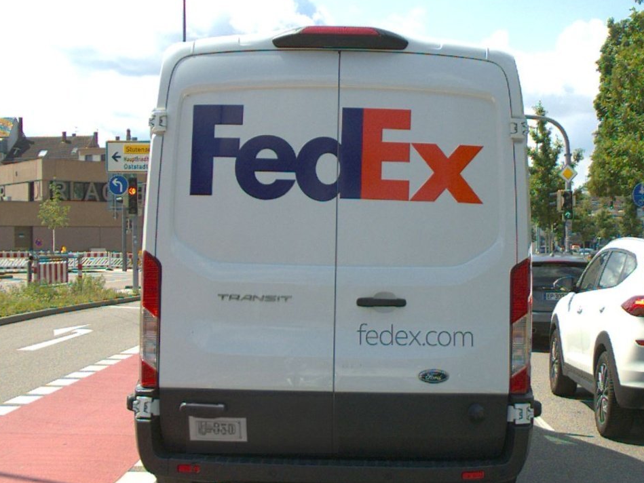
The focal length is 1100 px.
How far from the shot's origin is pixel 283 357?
5203 mm

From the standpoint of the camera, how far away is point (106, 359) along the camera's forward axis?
585 inches

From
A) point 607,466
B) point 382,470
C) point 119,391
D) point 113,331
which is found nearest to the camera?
point 382,470

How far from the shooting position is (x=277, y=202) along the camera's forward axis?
5275mm

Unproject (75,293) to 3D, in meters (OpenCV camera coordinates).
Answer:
(-6.37, 1.28, 28.64)

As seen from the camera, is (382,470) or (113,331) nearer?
(382,470)

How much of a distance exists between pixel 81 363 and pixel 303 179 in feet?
32.0

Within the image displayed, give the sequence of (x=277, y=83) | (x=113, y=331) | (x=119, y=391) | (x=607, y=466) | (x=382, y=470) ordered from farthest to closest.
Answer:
(x=113, y=331), (x=119, y=391), (x=607, y=466), (x=277, y=83), (x=382, y=470)

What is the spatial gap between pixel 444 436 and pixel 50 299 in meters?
20.1

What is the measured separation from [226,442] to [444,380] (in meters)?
1.07

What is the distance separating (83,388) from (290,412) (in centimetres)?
703

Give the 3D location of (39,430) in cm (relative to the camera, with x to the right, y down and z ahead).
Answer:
(-235, 150, 924)

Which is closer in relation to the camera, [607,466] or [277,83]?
[277,83]

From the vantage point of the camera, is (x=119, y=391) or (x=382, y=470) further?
(x=119, y=391)

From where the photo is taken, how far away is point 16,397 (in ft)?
36.3

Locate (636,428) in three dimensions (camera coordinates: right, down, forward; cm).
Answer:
(264, 149, 905)

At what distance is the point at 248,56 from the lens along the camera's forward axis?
211 inches

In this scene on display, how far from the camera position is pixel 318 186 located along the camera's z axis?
5.27 metres

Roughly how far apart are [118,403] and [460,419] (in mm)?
6386

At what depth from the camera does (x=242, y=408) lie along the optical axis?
5154mm

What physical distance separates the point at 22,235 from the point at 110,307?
55892mm

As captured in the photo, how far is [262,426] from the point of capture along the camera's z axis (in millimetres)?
5219

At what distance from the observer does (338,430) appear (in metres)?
5.17
